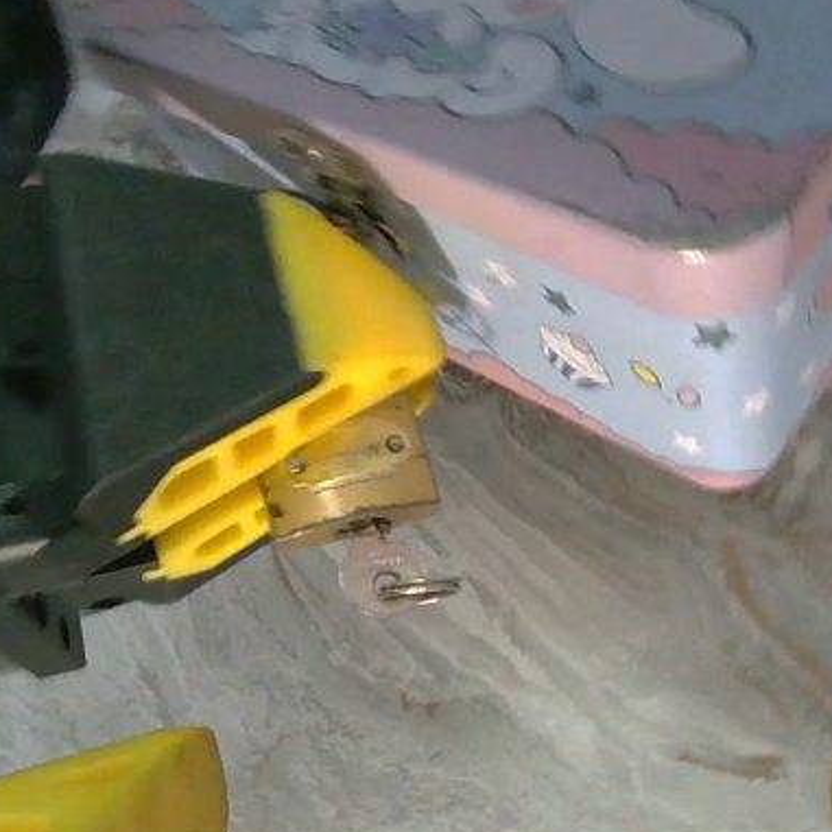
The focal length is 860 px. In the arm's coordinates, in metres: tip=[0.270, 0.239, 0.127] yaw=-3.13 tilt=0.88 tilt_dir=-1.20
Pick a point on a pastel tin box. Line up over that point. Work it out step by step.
Pastel tin box: pixel (675, 138)
Spot straight below the gripper: (726, 764)
Offset right in the image ~ 0.021 m, ignoring height (the point only appears left of the landing spot because of the viewpoint)
Offset up in the image ~ 0.086 m
Image right, in the arm's axes = (cos(yaw), sin(yaw)) = (cos(-3.13), sin(-3.13)) = (-1.000, -0.012)
Image up, in the arm's axes = (-sin(yaw), cos(yaw)) = (0.012, -1.000)
Move = offset right * image right + offset up * image up = 0.021 * (-1.000, -0.012) + 0.086 * (0.012, -1.000) = (-0.020, -0.086) m
New position = tip + move = (0.270, 0.239) + (-0.020, -0.086) = (0.250, 0.153) m
Distance to move = sqrt((-0.020)**2 + (-0.086)**2) = 0.088 m
Lined up to begin with (within 0.02 m)? 0.088 >= 0.02, so no
